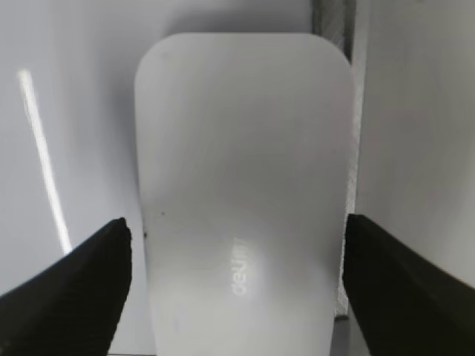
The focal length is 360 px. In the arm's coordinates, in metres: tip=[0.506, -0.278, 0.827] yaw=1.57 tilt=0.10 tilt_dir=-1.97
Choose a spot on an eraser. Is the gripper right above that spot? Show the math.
Eraser: at (242, 193)
Going straight down, the gripper lands at: (235, 240)
Gap right in the picture ≈ 0.002 m
Gap up in the picture ≈ 0.018 m
Picture right, in the arm's axes = (cos(yaw), sin(yaw)) = (cos(1.57), sin(1.57)) = (0.001, 1.000)
Picture up, in the arm's axes = (-sin(yaw), cos(yaw)) = (-1.000, 0.001)
Move = gap right × picture right + gap up × picture up = 0.002 × (0.001, 1.000) + 0.018 × (-1.000, 0.001) = (-0.018, 0.002) m
New position = tip + move = (0.506, -0.278) + (-0.018, 0.002) = (0.488, -0.276) m
Distance to move = √((-0.018)² + 0.002²) = 0.018 m
Lined up (within 0.02 m)? 0.018 < 0.02, so yes
